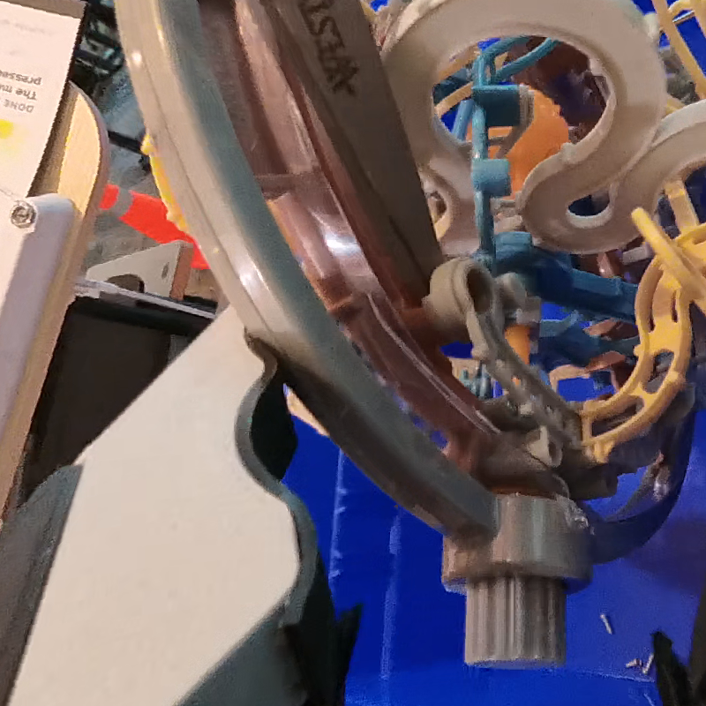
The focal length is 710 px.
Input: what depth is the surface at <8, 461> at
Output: Roughly 400 millimetres.
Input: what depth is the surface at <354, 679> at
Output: Roughly 237 millimetres.
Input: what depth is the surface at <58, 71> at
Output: Roughly 395 millimetres.
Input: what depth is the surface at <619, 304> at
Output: Roughly 140 millimetres.
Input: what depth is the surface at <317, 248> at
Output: Roughly 123 millimetres.
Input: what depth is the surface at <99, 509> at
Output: Roughly 89 millimetres.
